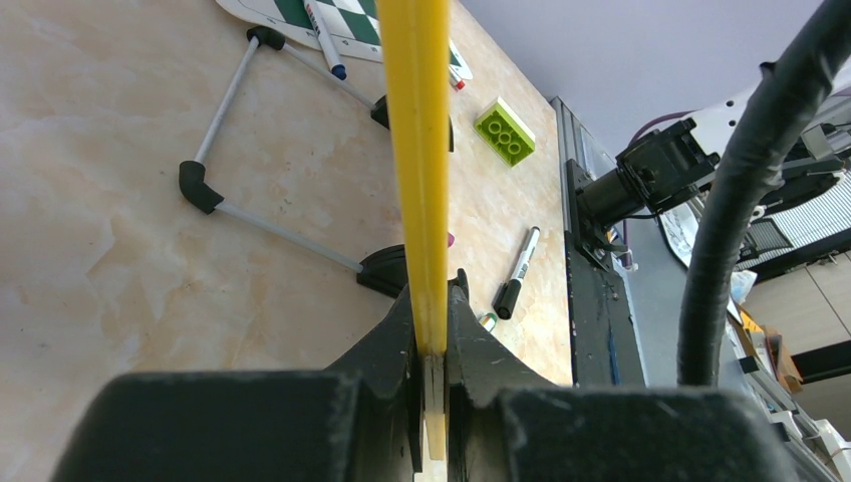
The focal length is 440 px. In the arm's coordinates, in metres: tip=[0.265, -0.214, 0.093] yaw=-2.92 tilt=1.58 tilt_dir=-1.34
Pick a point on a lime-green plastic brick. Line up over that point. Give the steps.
Lime-green plastic brick: at (504, 131)
Going straight down, the gripper lands at: (314, 375)
Gap right in the picture ≈ 0.156 m
Gap up in the picture ≈ 0.315 m
Picture right, in the arm's axes = (cos(yaw), sin(yaw)) = (cos(-2.92), sin(-2.92)) = (-0.976, -0.220)
Picture up, in the arm's axes = (-sin(yaw), cos(yaw)) = (0.220, -0.976)
Move = gap right * picture right + gap up * picture up = 0.156 * (-0.976, -0.220) + 0.315 * (0.220, -0.976) = (-0.083, -0.342) m
Goal = tip + move = (0.265, -0.214) + (-0.083, -0.342) = (0.182, -0.556) m
Distance to move = sqrt((-0.083)^2 + (-0.342)^2) = 0.352 m
Lined up to begin with (within 0.02 m)? 0.352 >= 0.02, so no
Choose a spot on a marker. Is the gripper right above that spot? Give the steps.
Marker: at (332, 57)
Going straight down, the gripper lands at: (314, 375)
Gap right in the picture ≈ -0.040 m (as if seen from straight overhead; perspective puts the point's pixel right of the landing spot)
Gap up in the picture ≈ 0.228 m
Picture right, in the arm's axes = (cos(yaw), sin(yaw)) = (cos(-2.92), sin(-2.92)) = (-0.976, -0.220)
Picture up, in the arm's axes = (-sin(yaw), cos(yaw)) = (0.220, -0.976)
Move = gap right * picture right + gap up * picture up = -0.040 * (-0.976, -0.220) + 0.228 * (0.220, -0.976) = (0.089, -0.214) m
Goal = tip + move = (0.265, -0.214) + (0.089, -0.214) = (0.354, -0.428) m
Distance to move = sqrt(0.089^2 + (-0.214)^2) = 0.232 m
Lined up (within 0.02 m)? 0.232 >= 0.02, so no
